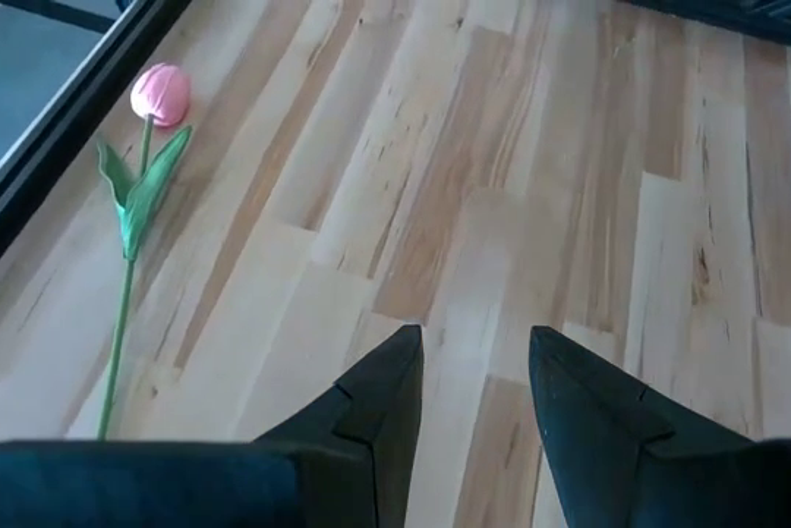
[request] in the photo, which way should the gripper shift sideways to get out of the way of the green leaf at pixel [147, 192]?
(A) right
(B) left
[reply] A
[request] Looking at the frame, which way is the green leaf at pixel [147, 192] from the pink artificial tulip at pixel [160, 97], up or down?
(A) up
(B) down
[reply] B
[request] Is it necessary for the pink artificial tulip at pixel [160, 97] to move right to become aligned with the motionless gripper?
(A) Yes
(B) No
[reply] A
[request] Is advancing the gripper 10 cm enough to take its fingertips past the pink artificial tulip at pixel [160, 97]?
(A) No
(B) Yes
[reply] A
